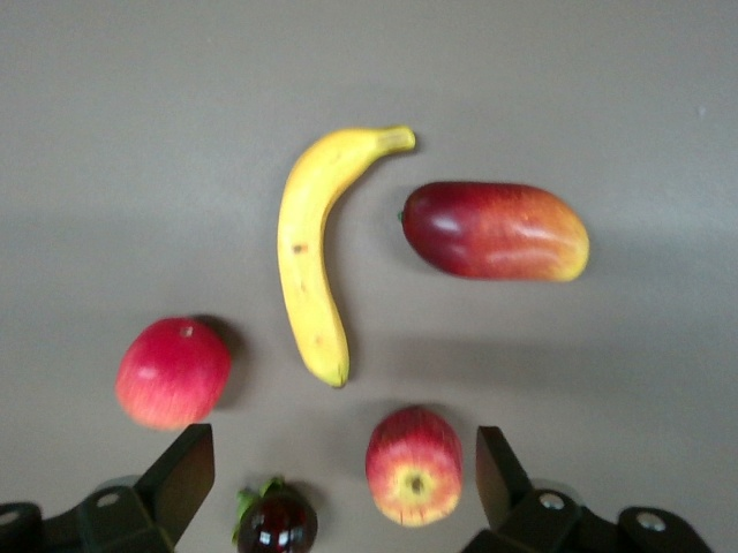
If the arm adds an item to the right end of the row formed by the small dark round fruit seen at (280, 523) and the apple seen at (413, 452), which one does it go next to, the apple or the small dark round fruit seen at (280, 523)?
the apple
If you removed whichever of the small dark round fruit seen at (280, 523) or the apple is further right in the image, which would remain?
the small dark round fruit
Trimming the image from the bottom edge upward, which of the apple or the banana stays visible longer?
the banana
